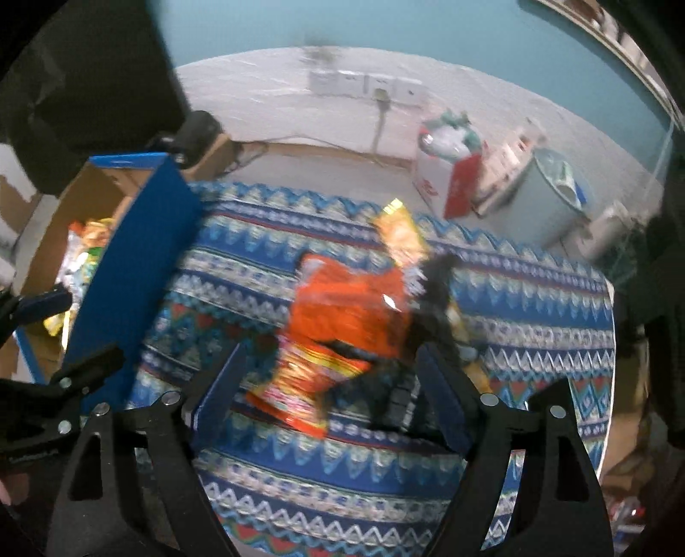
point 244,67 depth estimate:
60.5 cm
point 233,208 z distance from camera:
30.9 cm
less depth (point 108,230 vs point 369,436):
Point 369,436
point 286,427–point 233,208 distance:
26.0 cm
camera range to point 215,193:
32.5 cm
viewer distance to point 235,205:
31.1 cm
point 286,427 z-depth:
22.5 cm
